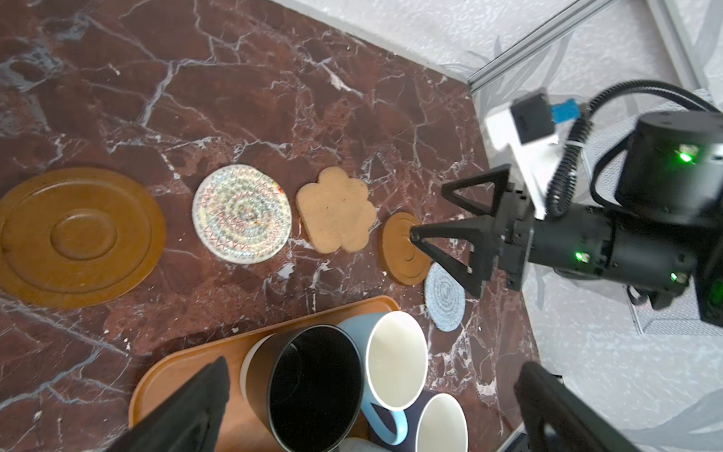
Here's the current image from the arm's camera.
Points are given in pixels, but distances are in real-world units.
The straight-line distance between the spot at pixel (44, 424) and the spot at pixel (391, 162) is 462 millimeters.
The camera depth at the spot at pixel (195, 352) is 287 millimeters.
In camera coordinates, the spot at pixel (71, 270) has a depth of 250 millimeters.
In camera coordinates, the spot at pixel (129, 148) has a depth of 294 millimeters.
Of the spot at pixel (44, 424) and the spot at pixel (391, 162), the one farther from the camera is the spot at pixel (391, 162).
